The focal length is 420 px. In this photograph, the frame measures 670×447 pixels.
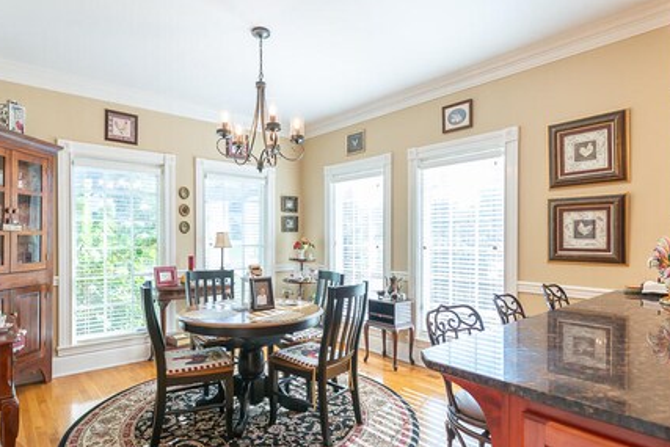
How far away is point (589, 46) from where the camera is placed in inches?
131

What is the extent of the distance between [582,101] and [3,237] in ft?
15.0

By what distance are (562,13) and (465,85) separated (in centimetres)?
105

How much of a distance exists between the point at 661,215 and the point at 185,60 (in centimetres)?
376

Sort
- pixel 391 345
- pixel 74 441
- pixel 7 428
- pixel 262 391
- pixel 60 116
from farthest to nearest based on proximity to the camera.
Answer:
pixel 391 345 > pixel 60 116 > pixel 262 391 > pixel 74 441 > pixel 7 428

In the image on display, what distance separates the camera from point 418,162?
4429 mm

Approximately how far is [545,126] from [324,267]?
2971mm

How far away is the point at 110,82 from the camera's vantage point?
4.09 meters

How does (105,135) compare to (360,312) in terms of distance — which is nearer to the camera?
(360,312)

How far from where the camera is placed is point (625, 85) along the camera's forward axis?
10.4ft

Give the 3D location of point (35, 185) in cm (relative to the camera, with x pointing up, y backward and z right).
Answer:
(31, -344, -255)

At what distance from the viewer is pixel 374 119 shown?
4.92 m

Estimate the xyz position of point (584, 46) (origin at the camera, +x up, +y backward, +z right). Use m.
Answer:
(1.30, -3.35, 1.82)

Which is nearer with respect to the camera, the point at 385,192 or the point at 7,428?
the point at 7,428

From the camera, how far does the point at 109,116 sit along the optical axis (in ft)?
13.6

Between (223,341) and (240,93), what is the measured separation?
2.61 meters

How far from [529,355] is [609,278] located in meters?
2.30

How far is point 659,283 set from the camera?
2.70 metres

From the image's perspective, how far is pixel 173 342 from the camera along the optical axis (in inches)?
168

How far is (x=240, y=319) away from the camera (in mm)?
2726

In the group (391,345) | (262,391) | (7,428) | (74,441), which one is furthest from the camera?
(391,345)

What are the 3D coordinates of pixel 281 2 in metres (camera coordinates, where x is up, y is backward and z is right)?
(1.43, -2.82, -0.36)
